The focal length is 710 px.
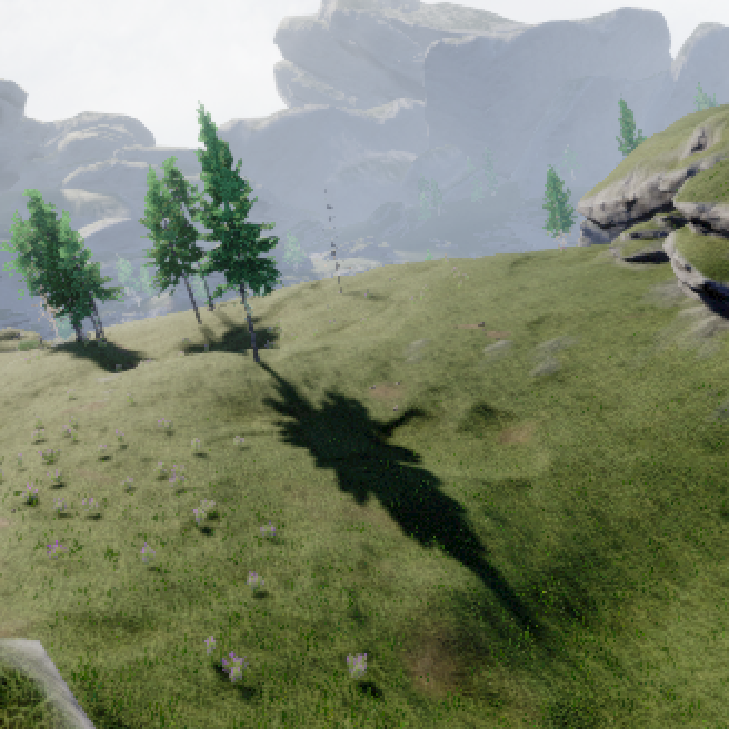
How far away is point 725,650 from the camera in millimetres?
22970

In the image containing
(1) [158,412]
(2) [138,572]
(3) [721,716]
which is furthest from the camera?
(1) [158,412]

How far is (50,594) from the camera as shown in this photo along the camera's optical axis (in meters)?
20.4

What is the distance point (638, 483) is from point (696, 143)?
99.5 feet

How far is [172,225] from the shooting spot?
55513mm

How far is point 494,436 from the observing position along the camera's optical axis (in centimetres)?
3414

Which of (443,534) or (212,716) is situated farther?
(443,534)

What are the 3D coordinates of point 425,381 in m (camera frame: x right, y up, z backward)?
(3.03, -0.69, -38.56)

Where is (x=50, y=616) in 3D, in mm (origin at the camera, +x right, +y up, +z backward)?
(-8550, -6721, -19285)

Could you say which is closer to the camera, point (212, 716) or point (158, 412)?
point (212, 716)

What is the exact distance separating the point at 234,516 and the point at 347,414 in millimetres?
10362

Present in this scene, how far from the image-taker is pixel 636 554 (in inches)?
1066

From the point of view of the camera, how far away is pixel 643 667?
2280 centimetres

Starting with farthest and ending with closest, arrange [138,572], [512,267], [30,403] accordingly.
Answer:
[512,267] → [30,403] → [138,572]

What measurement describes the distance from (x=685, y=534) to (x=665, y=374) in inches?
345

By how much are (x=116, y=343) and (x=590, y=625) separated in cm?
4319

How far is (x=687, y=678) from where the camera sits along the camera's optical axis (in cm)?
2223

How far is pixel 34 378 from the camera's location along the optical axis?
44.9 meters

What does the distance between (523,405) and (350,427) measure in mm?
8281

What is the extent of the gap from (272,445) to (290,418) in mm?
3078

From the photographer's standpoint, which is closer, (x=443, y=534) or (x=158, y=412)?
(x=443, y=534)

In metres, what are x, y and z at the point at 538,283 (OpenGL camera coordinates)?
(11.05, 5.49, -47.31)

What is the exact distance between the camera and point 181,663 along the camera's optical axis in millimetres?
18910
